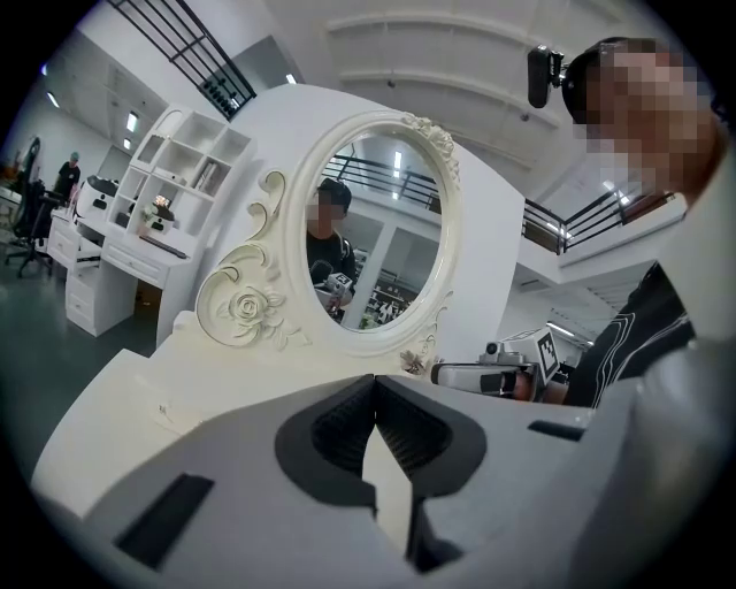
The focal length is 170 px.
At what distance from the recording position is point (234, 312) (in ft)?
0.768

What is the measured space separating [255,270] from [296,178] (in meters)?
0.170

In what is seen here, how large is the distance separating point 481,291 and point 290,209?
2.710 ft

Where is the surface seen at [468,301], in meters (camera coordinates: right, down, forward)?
(0.441, 0.050, 0.713)

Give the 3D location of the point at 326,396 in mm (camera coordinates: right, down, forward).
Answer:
(-21, 51, 75)

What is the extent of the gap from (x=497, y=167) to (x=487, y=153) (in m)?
0.582

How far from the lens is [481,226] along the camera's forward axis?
2.598 feet

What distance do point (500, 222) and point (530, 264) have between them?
6.726 feet

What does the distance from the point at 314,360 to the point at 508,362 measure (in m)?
0.349

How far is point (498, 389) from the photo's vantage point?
0.153 m

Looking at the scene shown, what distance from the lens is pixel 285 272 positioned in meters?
0.278

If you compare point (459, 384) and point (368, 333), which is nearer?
point (459, 384)

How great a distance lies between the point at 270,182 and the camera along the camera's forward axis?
0.773 feet

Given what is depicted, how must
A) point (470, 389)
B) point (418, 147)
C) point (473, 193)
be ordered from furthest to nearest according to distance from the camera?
point (473, 193)
point (418, 147)
point (470, 389)

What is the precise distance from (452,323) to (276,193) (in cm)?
73.3

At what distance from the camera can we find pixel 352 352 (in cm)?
38.9

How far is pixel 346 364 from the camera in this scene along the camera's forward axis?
1.281 ft

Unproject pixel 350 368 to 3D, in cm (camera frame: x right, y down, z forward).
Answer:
(-4.8, 18.8, 39.4)

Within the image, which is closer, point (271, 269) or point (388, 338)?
point (271, 269)

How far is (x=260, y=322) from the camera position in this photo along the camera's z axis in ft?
0.878

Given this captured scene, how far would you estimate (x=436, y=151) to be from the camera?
16.54 inches

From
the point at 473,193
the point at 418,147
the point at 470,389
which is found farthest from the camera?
the point at 473,193

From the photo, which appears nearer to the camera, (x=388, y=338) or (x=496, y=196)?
(x=388, y=338)
